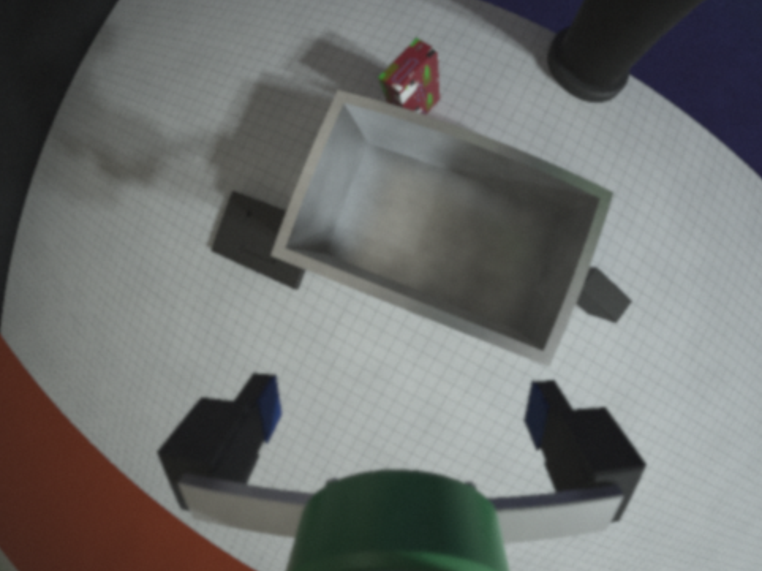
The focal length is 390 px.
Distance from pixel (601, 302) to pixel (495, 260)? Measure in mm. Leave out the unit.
107
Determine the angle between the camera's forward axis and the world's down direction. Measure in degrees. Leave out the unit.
9
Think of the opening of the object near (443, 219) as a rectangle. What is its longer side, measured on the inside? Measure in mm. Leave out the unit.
197
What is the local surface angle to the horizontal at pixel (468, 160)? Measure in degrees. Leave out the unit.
90
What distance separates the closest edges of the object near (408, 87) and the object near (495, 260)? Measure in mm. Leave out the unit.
16
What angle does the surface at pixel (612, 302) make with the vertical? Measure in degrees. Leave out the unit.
89
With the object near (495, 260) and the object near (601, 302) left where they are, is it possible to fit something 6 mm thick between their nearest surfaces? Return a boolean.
True
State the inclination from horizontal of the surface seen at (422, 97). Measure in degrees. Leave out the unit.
90
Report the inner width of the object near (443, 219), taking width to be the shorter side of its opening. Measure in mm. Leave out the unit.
115
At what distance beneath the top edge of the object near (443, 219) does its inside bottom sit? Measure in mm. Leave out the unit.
98
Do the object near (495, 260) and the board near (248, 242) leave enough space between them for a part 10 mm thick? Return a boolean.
False
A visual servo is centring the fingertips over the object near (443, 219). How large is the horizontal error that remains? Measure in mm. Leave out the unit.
91
